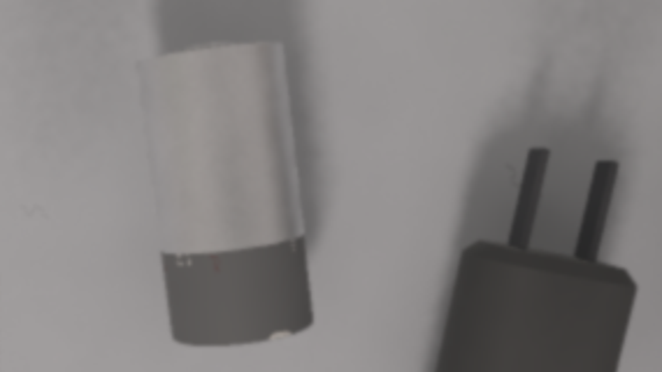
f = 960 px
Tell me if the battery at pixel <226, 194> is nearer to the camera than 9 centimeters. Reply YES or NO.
NO
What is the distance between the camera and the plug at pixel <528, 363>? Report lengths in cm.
17.3 centimeters
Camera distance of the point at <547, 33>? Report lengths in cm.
19.4 centimeters
